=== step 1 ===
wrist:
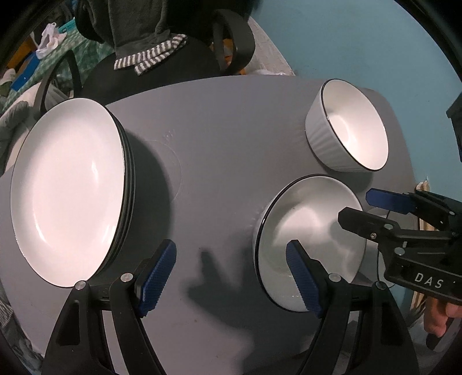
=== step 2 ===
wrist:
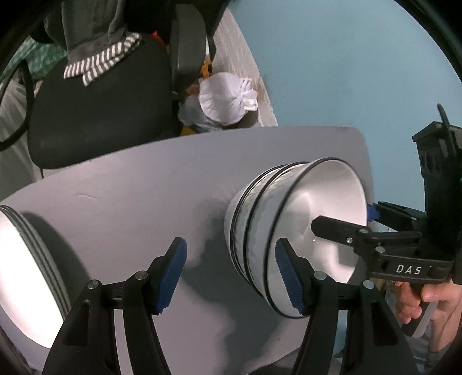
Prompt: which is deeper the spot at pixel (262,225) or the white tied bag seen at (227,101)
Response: white tied bag seen at (227,101)

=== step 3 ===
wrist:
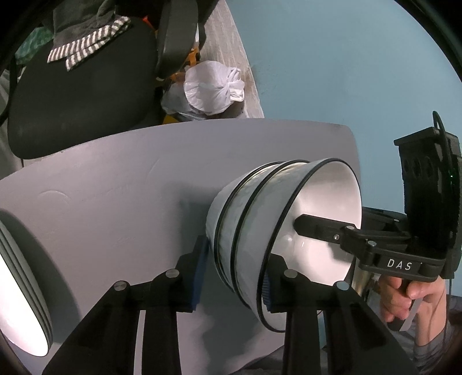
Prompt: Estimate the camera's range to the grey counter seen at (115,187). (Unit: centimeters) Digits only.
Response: 12.2

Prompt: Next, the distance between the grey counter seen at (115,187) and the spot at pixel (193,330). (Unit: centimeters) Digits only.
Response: 17.4

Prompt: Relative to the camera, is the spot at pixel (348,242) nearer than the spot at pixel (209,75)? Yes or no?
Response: Yes

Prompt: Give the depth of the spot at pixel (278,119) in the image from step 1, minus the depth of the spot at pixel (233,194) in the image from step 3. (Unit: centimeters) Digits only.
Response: 8.4

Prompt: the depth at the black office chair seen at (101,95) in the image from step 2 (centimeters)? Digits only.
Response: 30.2

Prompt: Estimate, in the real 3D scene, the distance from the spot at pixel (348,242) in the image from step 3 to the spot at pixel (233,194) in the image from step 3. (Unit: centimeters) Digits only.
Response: 9.0

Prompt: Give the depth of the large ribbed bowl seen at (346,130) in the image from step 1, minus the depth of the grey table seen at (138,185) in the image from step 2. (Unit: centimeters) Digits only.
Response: 3.6

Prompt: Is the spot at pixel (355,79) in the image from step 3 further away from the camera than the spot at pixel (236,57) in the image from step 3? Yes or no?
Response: No

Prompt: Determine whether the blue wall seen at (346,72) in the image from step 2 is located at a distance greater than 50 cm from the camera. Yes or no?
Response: No

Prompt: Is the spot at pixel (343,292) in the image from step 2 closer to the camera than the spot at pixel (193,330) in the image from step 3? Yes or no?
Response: Yes

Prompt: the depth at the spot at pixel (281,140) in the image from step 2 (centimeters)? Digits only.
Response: 20.2

